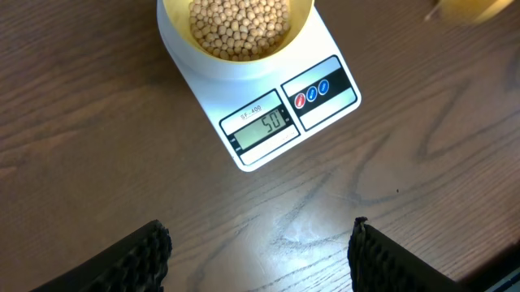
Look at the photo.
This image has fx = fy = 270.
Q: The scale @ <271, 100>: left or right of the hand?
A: Right, I think.
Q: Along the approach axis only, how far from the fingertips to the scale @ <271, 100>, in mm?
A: That'd be 191 mm.
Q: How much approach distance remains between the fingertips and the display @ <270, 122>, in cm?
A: 18.3 cm more.
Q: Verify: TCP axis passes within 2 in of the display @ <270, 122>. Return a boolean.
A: True
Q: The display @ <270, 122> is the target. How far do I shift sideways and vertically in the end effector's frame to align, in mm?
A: The gripper should go 9 mm right and 25 mm down.
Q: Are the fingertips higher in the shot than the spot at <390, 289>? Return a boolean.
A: True.
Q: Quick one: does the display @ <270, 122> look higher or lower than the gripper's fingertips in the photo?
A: The display @ <270, 122> is higher in the photo.
